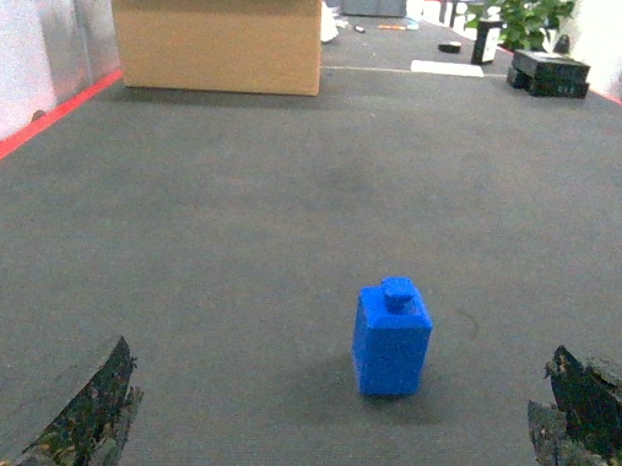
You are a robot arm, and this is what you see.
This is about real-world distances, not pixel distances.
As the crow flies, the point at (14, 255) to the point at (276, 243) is 11.2 in.
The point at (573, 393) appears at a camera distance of 3.6 in.
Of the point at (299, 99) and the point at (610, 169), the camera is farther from the point at (299, 99).
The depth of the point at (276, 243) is 22.4 in.
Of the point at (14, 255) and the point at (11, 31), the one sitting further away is the point at (11, 31).
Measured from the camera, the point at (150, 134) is 35.1 in away.
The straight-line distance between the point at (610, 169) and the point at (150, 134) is 31.2 in.
